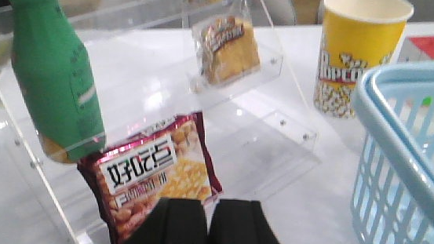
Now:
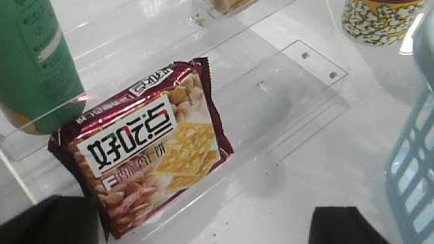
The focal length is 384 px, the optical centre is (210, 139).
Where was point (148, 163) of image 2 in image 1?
[152, 188]
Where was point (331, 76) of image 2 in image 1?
[304, 138]
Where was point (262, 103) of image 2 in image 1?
[248, 158]
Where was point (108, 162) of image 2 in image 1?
[121, 182]
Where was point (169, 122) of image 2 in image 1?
[171, 156]
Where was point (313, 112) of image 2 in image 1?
[290, 165]
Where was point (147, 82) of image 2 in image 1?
[155, 126]
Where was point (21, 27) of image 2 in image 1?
[71, 77]
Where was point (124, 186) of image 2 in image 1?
[132, 205]
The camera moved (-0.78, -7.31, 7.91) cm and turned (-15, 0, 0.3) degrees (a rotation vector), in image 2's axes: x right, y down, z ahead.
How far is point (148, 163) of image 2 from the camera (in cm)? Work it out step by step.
Same point in image 1: (152, 188)
Lens distortion: small
Without the rotation = (152, 188) rotated by (15, 0, -0.3) degrees = (152, 87)
Parallax in y = 87 − 163 = -76 px
Pixels from centre = 87 − 139 = -52 px
Depth = (focal length × move down − pixels from centre × move ahead) ÷ parallax = (384 × (-7.31) − (-52) × 7.91) ÷ (-76) = (-2807.04 − (-411.32)) ÷ (-76) = -2395.72 ÷ (-76) = 31.5 cm
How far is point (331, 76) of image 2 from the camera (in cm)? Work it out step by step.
Same point in image 1: (304, 138)
Lens distortion: small
Without the rotation = (304, 138) rotated by (15, 0, -0.3) degrees = (307, 35)
Parallax in y = 35 − 76 = -41 px
Pixels from centre = 35 − 139 = -104 px
Depth = (focal length × move down − pixels from centre × move ahead) ÷ parallax = (384 × (-7.31) − (-104) × 7.91) ÷ (-41) = (-2807.04 − (-822.64)) ÷ (-41) = -1984.4 ÷ (-41) = 48.4 cm
